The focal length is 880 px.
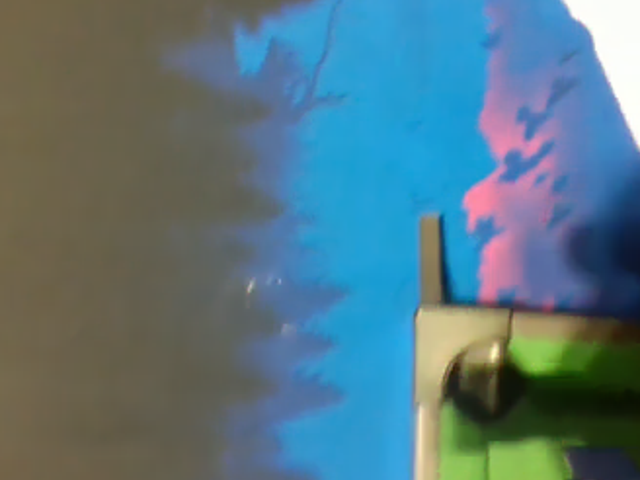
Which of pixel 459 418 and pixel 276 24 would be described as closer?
pixel 459 418

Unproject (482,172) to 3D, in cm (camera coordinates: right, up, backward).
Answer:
(7.9, 3.3, -42.4)

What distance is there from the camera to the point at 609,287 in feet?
1.363

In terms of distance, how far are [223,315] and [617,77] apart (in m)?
0.224

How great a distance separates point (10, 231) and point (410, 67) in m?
0.202

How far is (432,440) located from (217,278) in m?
0.137

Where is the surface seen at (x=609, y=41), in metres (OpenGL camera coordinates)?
(0.142, 0.098, -0.423)

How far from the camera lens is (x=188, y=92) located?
43.7cm

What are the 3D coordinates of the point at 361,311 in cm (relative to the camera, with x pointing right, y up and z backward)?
(2.0, -3.4, -42.3)

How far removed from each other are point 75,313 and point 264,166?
111 millimetres

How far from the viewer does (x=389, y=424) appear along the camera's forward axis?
419 mm

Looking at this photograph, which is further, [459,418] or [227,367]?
[227,367]

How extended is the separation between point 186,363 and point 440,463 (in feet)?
0.457

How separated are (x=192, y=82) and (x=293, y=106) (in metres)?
0.049

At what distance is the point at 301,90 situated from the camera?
1.421 feet

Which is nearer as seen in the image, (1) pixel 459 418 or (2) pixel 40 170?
(1) pixel 459 418

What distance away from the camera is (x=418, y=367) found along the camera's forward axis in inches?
13.77

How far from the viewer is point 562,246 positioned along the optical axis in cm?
41.8

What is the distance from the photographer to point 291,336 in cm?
42.5

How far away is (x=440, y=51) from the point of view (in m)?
0.429

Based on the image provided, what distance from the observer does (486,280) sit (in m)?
0.420
